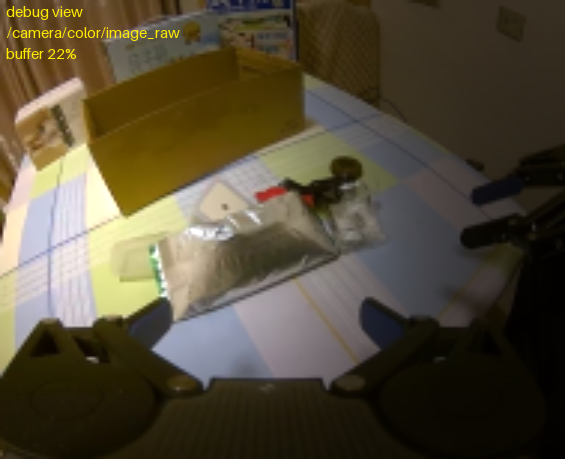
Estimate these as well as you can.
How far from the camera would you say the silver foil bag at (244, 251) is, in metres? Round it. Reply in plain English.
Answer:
0.27 meters or so.
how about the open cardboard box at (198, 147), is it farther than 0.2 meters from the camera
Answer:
yes
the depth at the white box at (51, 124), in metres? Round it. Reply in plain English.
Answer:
Roughly 0.43 meters.
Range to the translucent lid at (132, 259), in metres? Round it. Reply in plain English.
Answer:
Roughly 0.29 meters.
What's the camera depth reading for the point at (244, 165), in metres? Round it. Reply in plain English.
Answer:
Roughly 0.43 meters from the viewpoint.
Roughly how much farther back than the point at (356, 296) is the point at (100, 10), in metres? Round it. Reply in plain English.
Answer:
Around 0.59 meters deeper.
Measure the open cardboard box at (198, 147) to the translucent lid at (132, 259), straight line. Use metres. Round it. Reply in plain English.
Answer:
My estimate is 0.18 meters.
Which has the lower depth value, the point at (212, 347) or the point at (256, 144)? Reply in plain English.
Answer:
Looks like the point at (212, 347).
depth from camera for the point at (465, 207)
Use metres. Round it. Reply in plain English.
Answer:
The depth is 0.36 meters.
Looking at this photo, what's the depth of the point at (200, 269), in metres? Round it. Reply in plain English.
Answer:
0.27 meters.
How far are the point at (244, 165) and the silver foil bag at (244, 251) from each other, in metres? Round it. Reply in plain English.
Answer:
Close to 0.20 meters.
